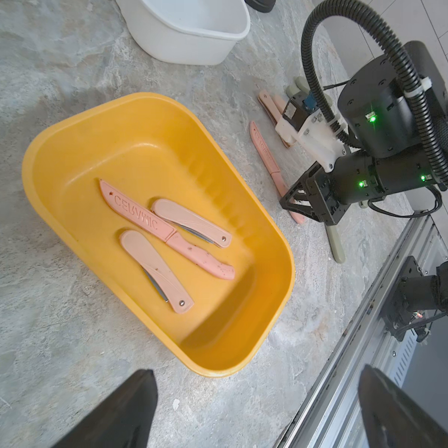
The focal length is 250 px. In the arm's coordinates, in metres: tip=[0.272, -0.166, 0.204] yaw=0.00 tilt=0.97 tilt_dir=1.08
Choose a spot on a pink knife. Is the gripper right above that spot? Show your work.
Pink knife: pixel (128, 209)
Going straight down, the gripper lands at: (149, 349)
Error right in the image ≈ -0.039 m
Error up in the image ≈ 0.124 m
Image right, in the arm's axes = (cos(yaw), sin(yaw)) = (cos(0.00), sin(0.00)) = (1.000, 0.000)
Image up, in the arm's axes = (-sin(yaw), cos(yaw)) = (0.000, 1.000)
Move = error right × image right + error up × image up = -0.039 × (1.000, 0.000) + 0.124 × (0.000, 1.000) = (-0.039, 0.124) m
New position = tip + move = (0.272, -0.166) + (-0.039, 0.124) = (0.233, -0.042) m
Distance to move = √((-0.039)² + 0.124²) = 0.130 m
Lined up (within 0.02 m)? 0.130 ≥ 0.02, so no
